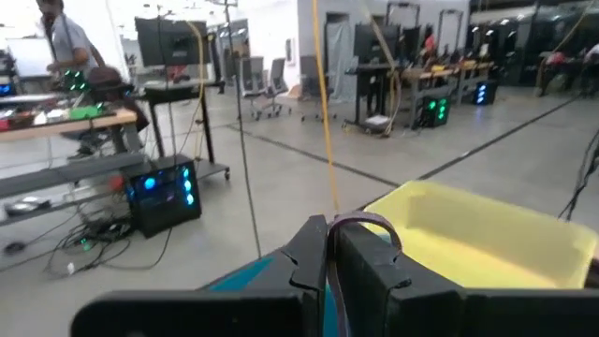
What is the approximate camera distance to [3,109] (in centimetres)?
187.0

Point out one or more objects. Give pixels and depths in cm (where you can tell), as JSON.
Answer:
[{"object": "person", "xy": [58, 37]}, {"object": "yellow bin", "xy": [487, 238], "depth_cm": 34.7}]

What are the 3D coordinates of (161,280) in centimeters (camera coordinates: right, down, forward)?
(-81.9, 63.5, 175.5)

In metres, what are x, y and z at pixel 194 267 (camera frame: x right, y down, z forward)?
(-0.660, 0.586, 1.849)

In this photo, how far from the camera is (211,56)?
2623 mm

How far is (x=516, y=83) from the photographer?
18.033 feet

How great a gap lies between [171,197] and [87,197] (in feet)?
2.016

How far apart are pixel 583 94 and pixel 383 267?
7.309 meters

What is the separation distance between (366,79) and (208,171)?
2.740 metres

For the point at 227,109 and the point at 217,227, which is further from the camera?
the point at 227,109

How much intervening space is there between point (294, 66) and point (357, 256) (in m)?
6.178

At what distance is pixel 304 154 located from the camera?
143.24 inches

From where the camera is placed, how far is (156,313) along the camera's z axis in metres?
0.035

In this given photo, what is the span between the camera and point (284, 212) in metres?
2.423

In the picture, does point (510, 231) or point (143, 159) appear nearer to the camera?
point (510, 231)

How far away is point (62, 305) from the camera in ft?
5.281

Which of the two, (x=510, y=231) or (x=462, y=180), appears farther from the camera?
(x=462, y=180)

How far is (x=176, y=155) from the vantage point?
2368mm
